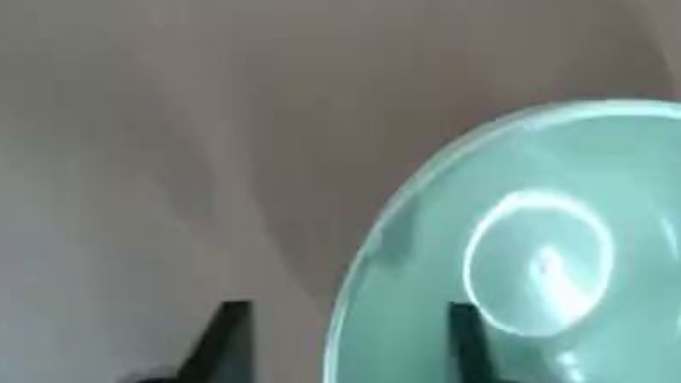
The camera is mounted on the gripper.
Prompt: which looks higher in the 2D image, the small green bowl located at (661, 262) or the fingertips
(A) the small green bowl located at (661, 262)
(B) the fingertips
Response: (A)

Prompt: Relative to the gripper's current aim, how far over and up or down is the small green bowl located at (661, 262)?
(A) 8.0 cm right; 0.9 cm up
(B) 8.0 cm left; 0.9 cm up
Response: (A)

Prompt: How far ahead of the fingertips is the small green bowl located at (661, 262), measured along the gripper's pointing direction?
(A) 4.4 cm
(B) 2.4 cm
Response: (B)

